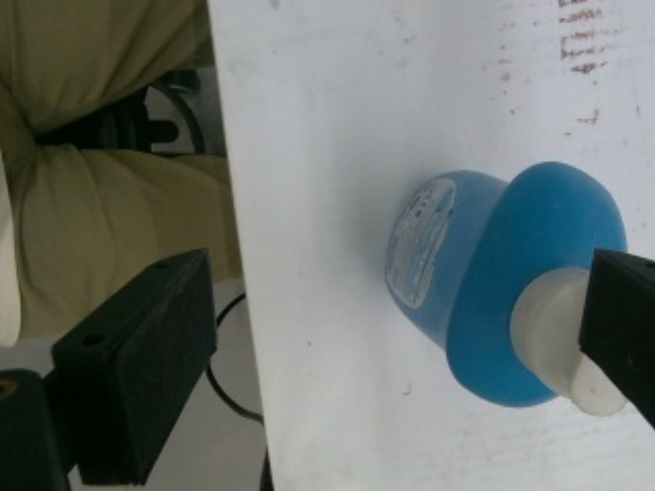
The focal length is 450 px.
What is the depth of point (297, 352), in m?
0.306
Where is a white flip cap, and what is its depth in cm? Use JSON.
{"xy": [549, 303], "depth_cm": 11.3}
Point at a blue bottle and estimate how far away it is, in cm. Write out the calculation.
Pixel: (488, 232)
Opposite edges: (448, 364), (547, 162)
Size in the image = √((547 − 448)² + (364 − 162)²) = 225 px
True size ≈ 7.5 cm
Distance from the camera = focal length × true size ÷ size in the image = 450 × 7.5 ÷ 225 = 15.0 cm
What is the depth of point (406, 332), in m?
0.309
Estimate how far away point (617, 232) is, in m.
0.140
